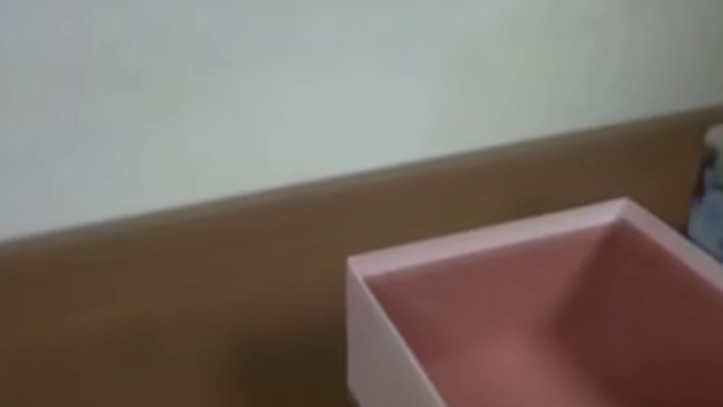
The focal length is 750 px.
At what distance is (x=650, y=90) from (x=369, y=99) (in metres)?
0.344

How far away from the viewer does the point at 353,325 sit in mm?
422

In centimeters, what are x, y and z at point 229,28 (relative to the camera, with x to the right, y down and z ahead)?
(-10.4, -13.9, 60.7)

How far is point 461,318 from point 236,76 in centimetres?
29.5

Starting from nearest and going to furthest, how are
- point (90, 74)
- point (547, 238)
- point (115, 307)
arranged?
point (547, 238) < point (115, 307) < point (90, 74)

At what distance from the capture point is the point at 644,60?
79.6 centimetres

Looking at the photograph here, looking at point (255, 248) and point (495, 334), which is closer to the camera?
point (495, 334)

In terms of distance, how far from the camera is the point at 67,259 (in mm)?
585

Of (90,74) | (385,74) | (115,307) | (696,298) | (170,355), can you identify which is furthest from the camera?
(385,74)

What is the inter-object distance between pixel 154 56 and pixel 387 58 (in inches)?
7.96

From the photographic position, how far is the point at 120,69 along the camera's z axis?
1.931 ft

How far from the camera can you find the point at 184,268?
569mm

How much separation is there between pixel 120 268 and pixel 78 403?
14.7 centimetres

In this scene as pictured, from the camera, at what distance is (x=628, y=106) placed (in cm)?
81.9

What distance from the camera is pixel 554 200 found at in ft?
2.196

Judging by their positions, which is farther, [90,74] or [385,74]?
[385,74]

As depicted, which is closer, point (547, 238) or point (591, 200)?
point (547, 238)

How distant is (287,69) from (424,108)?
0.145 meters

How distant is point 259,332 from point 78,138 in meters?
0.229

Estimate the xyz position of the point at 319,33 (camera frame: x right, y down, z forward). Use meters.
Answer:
(-0.035, -0.143, 0.638)

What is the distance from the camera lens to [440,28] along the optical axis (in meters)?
0.681

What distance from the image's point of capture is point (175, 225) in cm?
63.3

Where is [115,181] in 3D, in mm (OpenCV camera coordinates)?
(-202, -17, 626)
